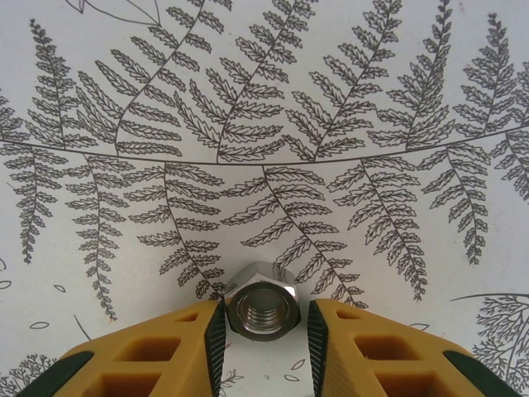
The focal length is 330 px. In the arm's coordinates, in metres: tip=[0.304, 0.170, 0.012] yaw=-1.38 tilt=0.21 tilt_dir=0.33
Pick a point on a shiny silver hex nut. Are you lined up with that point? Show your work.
Shiny silver hex nut: pixel (263, 308)
Where the gripper would land: (267, 316)
Gap right in the image ≈ -0.001 m
Gap up in the image ≈ 0.004 m
Image right, in the arm's axes = (cos(yaw), sin(yaw)) = (cos(-1.38), sin(-1.38)) = (0.190, -0.982)
Image up, in the arm's axes = (-sin(yaw), cos(yaw)) = (0.982, 0.190)
Move = gap right · image right + gap up · image up = -0.001 · (0.190, -0.982) + 0.004 · (0.982, 0.190) = (0.004, 0.002) m
New position = tip + move = (0.304, 0.170) + (0.004, 0.002) = (0.308, 0.172) m
Length of the move = √(0.004² + 0.002²) = 0.004 m
Lined up (within 0.02 m)? 0.004 < 0.02, so yes
